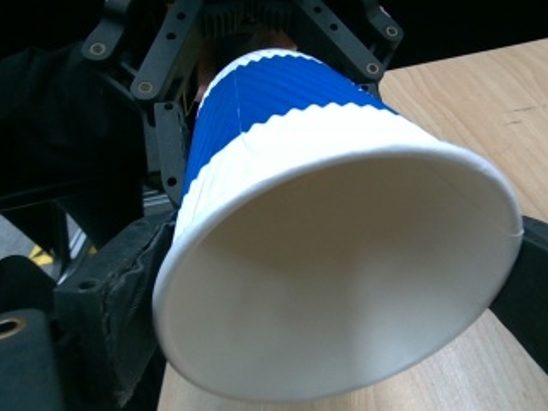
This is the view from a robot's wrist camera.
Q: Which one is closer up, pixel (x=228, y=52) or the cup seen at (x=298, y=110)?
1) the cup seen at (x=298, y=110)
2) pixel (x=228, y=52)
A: 1
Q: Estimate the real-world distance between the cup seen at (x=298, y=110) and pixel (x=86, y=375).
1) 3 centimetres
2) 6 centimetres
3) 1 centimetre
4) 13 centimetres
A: 2
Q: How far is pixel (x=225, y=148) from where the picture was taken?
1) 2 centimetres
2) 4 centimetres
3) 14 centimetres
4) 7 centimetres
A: 4
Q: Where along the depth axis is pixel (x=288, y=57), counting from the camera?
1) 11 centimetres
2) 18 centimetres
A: 1
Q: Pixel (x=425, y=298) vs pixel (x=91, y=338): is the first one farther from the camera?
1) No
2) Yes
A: 2
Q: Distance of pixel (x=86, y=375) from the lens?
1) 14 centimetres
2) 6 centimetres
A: 2
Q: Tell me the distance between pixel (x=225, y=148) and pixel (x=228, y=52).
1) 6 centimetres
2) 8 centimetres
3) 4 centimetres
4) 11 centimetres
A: 4
